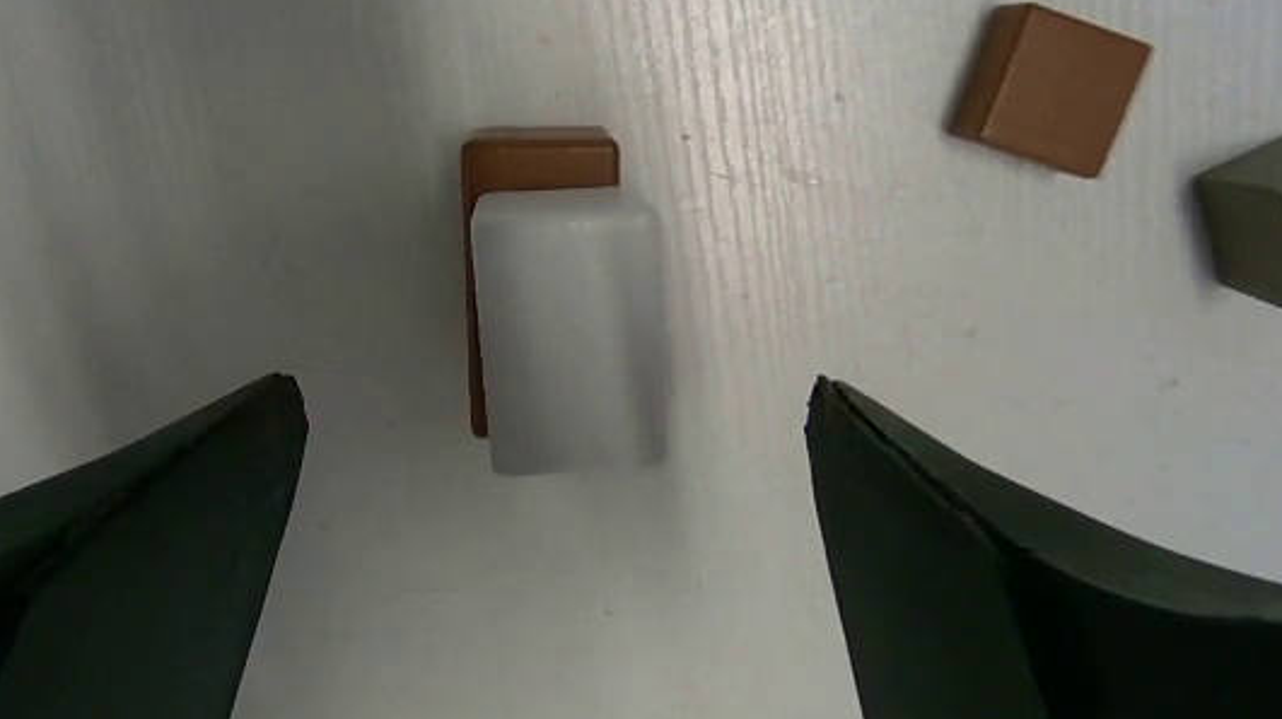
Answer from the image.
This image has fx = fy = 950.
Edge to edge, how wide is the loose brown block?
3.3 centimeters.
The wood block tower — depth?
15.4 centimeters.
